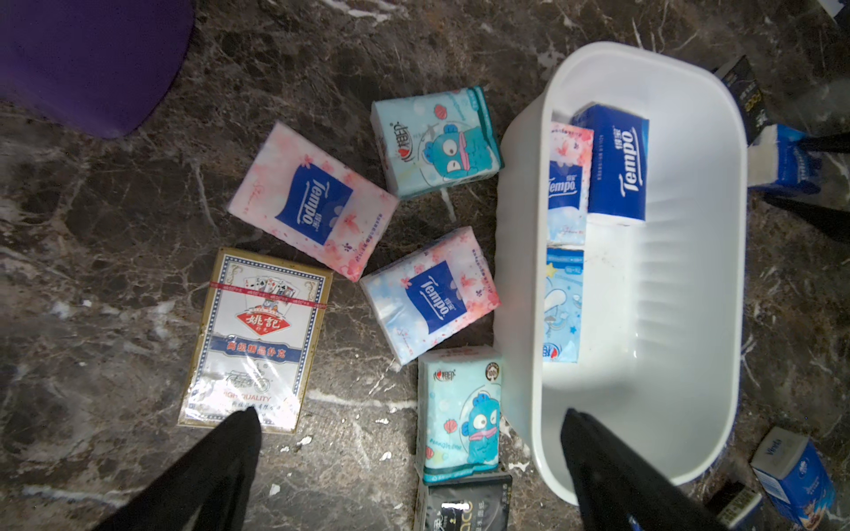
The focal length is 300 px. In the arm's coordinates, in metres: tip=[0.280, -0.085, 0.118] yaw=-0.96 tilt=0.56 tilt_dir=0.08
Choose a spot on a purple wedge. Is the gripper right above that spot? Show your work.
Purple wedge: pixel (93, 60)
Spot straight below the gripper: (369, 341)
Gap right in the image ≈ -0.119 m
Gap up in the image ≈ 0.127 m
Image right, in the arm's axes = (cos(yaw), sin(yaw)) = (cos(-0.96), sin(-0.96)) = (0.574, -0.819)
Image up, in the arm's axes = (-sin(yaw), cos(yaw)) = (0.819, 0.574)
Move = gap right × image right + gap up × image up = -0.119 × (0.574, -0.819) + 0.127 × (0.819, 0.574) = (0.036, 0.170) m
Target = tip + move = (0.280, -0.085) + (0.036, 0.170) = (0.316, 0.085) m
Length of the move = √(0.036² + 0.170²) = 0.174 m
Lined up (within 0.02 m)? 0.174 ≥ 0.02, so no
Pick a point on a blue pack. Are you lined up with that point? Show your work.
Blue pack: pixel (615, 161)
Spot straight below the gripper: (369, 341)
Gap right in the image ≈ 0.165 m
Gap up in the image ≈ 0.113 m
Image right, in the arm's axes = (cos(yaw), sin(yaw)) = (cos(-0.96), sin(-0.96)) = (0.574, -0.819)
Image up, in the arm's axes = (-sin(yaw), cos(yaw)) = (0.819, 0.574)
Move = gap right × image right + gap up × image up = 0.165 × (0.574, -0.819) + 0.113 × (0.819, 0.574) = (0.187, -0.070) m
Target = tip + move = (0.280, -0.085) + (0.187, -0.070) = (0.467, -0.155) m
Length of the move = √(0.187² + (-0.070)²) = 0.200 m
Lined up (within 0.02 m)? 0.200 ≥ 0.02, so no
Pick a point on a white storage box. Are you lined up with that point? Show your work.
White storage box: pixel (666, 322)
Spot straight below the gripper: (369, 341)
Gap right in the image ≈ 0.232 m
Gap up in the image ≈ 0.002 m
Image right, in the arm's axes = (cos(yaw), sin(yaw)) = (cos(-0.96), sin(-0.96)) = (0.574, -0.819)
Image up, in the arm's axes = (-sin(yaw), cos(yaw)) = (0.819, 0.574)
Move = gap right × image right + gap up × image up = 0.232 × (0.574, -0.819) + 0.002 × (0.819, 0.574) = (0.135, -0.189) m
Target = tip + move = (0.280, -0.085) + (0.135, -0.189) = (0.415, -0.274) m
Length of the move = √(0.135² + (-0.189)²) = 0.232 m
Lined up (within 0.02 m)? 0.232 ≥ 0.02, so no
